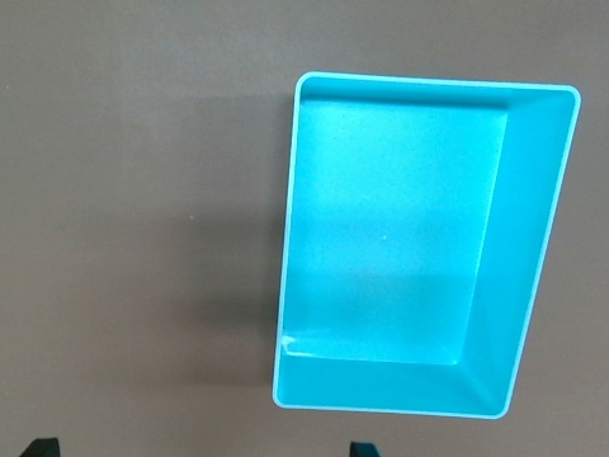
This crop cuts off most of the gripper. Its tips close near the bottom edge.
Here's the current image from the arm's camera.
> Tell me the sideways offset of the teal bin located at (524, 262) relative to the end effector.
Right: 28.6 cm.
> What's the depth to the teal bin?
46.9 cm.
